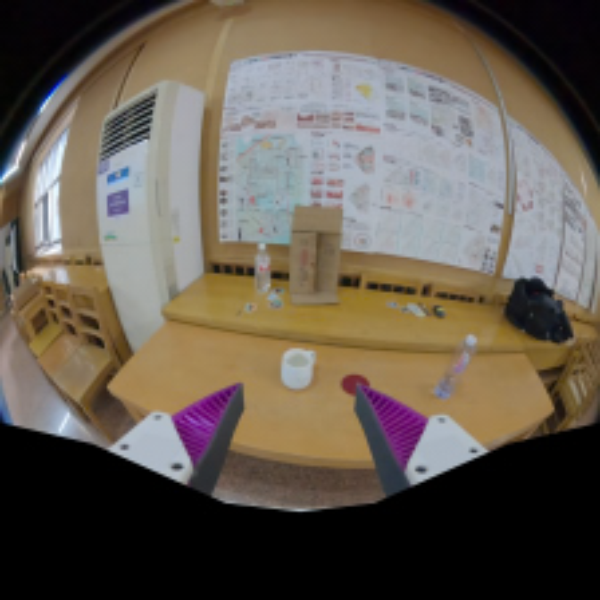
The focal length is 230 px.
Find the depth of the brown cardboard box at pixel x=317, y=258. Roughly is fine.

1061 mm

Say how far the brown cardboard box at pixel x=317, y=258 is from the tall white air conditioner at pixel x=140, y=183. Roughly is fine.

889 mm

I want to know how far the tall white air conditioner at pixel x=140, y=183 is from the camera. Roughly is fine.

733 mm

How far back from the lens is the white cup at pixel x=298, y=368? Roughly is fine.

607 mm

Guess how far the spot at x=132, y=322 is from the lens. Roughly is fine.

1122 mm

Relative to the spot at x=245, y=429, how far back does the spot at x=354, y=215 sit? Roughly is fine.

564 mm

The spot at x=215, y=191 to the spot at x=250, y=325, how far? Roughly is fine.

776 mm

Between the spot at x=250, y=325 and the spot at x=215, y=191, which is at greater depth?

the spot at x=215, y=191

